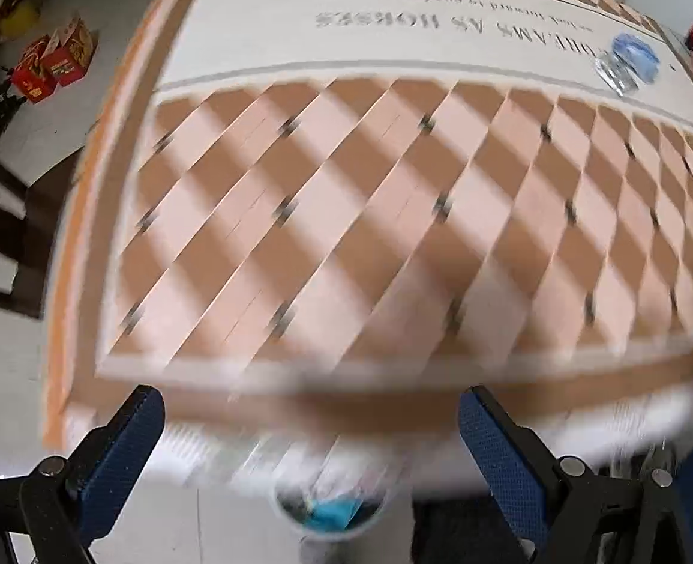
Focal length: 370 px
[request] From where the camera stands, is the spot at (275, 486) or the spot at (576, 278) closer?
[reply] the spot at (275, 486)
[request] I'd like the distance from the camera to the spot at (403, 513).
[reply] 837 mm
[request] farther from camera: the spot at (193, 476) than the spot at (368, 516)?
[reply] no
[request] What is the depth value of the spot at (388, 454)?
[reply] 222 mm
